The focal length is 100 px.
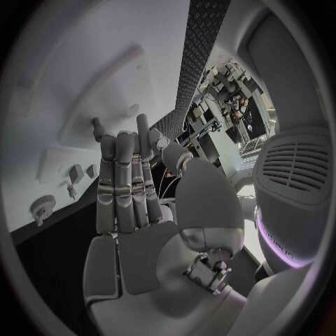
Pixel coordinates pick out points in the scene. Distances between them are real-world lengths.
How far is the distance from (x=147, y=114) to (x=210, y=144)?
54.21 inches

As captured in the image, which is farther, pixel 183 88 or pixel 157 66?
pixel 183 88

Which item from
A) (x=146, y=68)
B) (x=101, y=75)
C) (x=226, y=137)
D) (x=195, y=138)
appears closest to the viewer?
(x=101, y=75)

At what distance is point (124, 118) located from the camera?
11.9 centimetres

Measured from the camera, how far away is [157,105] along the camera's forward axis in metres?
0.155

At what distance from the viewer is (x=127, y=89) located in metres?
0.081

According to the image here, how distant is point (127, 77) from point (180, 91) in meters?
0.131

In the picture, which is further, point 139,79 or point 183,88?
point 183,88

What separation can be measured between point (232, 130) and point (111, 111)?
3.346 m

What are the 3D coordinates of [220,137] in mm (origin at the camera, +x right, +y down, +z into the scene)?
(1973, -849, 2981)

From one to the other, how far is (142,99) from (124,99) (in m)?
0.031

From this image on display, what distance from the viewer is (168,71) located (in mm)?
96

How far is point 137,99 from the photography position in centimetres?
10.6

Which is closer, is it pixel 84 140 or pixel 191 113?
pixel 84 140

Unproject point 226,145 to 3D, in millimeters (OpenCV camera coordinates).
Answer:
(2258, -643, 3004)

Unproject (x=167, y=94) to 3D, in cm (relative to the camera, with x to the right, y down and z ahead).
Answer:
(0.3, -9.9, 14.4)

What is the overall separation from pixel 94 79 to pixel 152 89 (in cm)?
7.7

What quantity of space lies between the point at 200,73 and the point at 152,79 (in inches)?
4.66

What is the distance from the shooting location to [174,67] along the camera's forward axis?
9.6cm

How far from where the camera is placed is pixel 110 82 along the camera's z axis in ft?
0.202

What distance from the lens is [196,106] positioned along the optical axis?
1.267 m

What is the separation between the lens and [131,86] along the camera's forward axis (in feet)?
0.273

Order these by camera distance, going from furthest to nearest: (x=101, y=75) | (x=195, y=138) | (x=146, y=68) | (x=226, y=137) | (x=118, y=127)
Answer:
(x=226, y=137) → (x=195, y=138) → (x=118, y=127) → (x=146, y=68) → (x=101, y=75)
